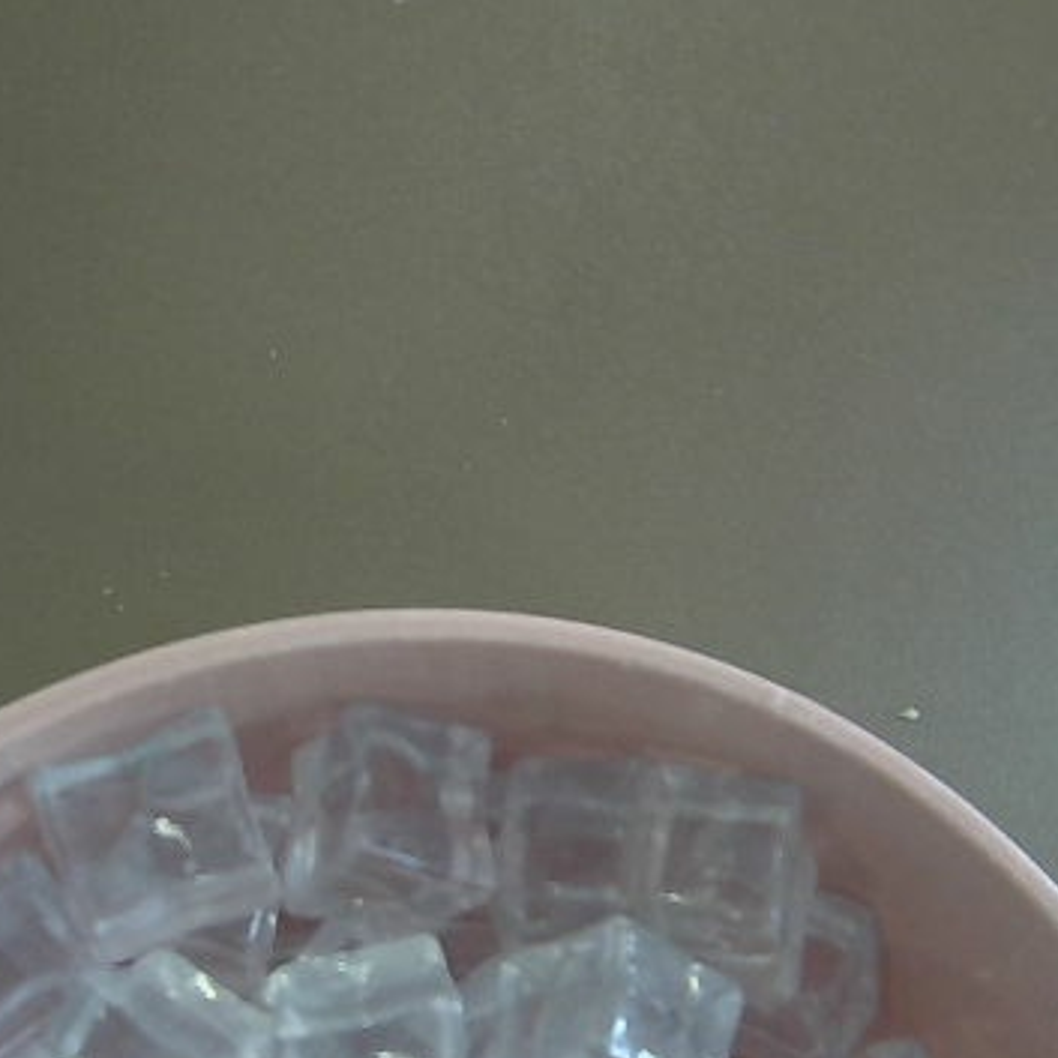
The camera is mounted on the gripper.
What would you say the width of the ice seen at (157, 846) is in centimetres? 2.5
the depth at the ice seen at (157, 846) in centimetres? 17.2
